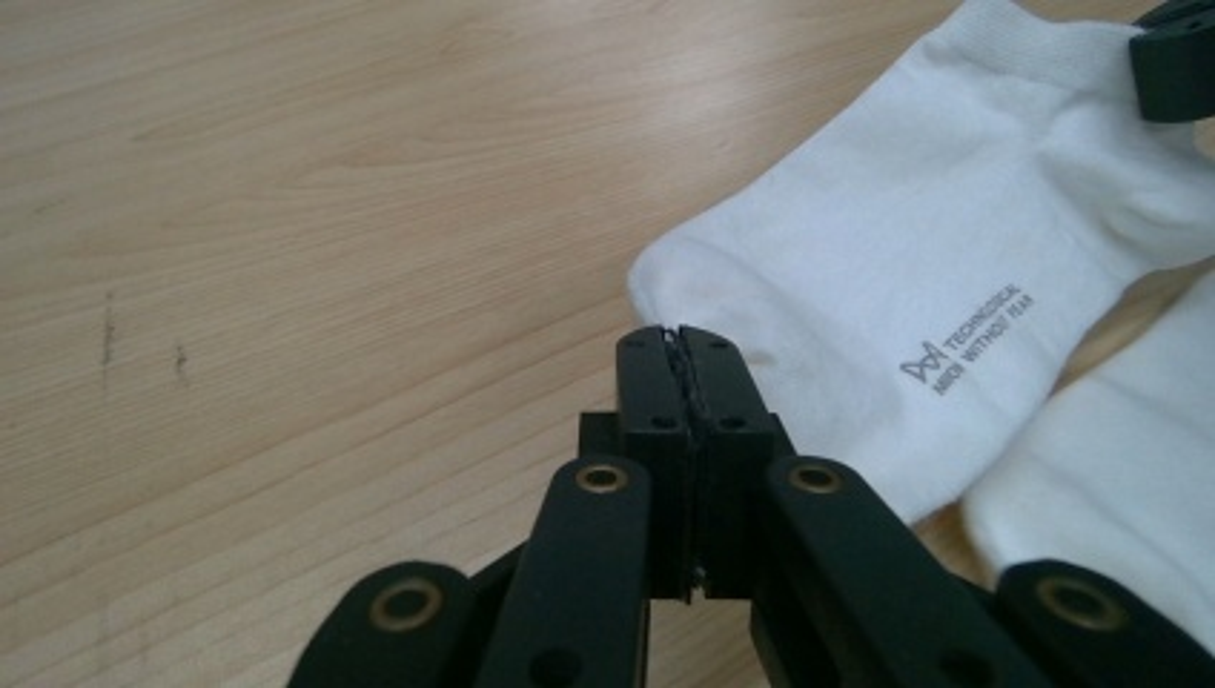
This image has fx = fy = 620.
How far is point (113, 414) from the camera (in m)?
0.17
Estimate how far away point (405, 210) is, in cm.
21.3
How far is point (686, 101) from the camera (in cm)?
23.9
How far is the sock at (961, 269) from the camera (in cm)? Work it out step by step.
Actual span ≈ 8.1 cm
Edge pixels: (843, 115), (1050, 383)
Span in pixels = √((1050 - 843)² + (383 - 115)²) = 339 px
Distance from the camera = focal length · actual span / span in pixels = 620 · 8.1 / 339 = 14.8 cm
